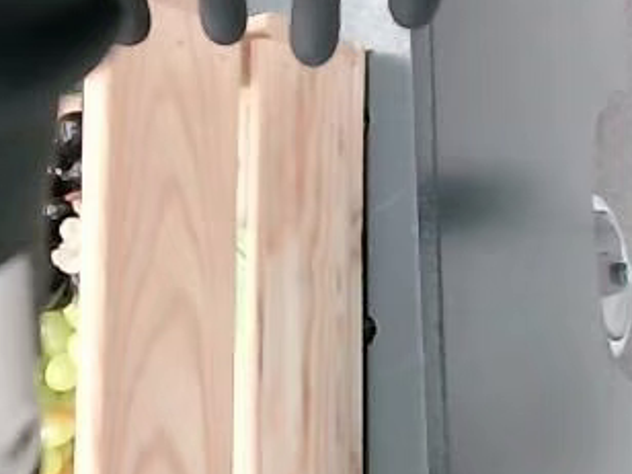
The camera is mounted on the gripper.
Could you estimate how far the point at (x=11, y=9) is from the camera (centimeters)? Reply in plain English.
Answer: It's about 4.8 centimetres away.
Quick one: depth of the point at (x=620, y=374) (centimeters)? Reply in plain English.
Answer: Around 55.6 centimetres.
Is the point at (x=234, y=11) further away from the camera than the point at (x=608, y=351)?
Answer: No
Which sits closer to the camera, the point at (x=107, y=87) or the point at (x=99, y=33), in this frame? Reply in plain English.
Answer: Going with the point at (x=99, y=33).
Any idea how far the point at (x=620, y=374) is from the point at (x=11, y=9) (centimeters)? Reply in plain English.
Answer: Somewhere around 58.4 centimetres.
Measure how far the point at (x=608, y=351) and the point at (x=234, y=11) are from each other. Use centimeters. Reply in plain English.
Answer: Around 45.7 centimetres.
